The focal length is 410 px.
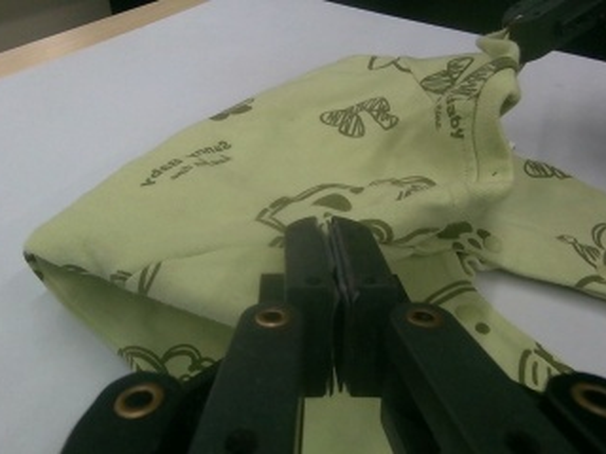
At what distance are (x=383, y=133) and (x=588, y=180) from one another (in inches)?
6.61

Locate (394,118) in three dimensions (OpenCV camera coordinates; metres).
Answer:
(0.046, -0.055, 0.208)

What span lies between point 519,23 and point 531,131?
135 millimetres

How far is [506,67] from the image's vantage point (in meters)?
0.177

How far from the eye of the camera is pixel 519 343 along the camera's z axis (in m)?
0.168

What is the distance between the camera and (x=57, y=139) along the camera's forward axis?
0.267m

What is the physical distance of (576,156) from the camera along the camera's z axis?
29.7cm

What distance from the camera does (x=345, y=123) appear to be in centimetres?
21.3

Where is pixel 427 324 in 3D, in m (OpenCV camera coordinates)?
(0.021, 0.016, 0.070)

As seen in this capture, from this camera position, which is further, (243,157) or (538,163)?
(538,163)

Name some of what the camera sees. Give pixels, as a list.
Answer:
- trousers (196, 190)

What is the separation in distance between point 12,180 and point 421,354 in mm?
262

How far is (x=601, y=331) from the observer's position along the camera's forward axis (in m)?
0.191

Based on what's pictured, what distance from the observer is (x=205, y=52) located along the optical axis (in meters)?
0.378

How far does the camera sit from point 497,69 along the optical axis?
0.179m

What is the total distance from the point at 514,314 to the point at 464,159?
0.080m

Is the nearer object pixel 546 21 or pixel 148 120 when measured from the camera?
pixel 546 21
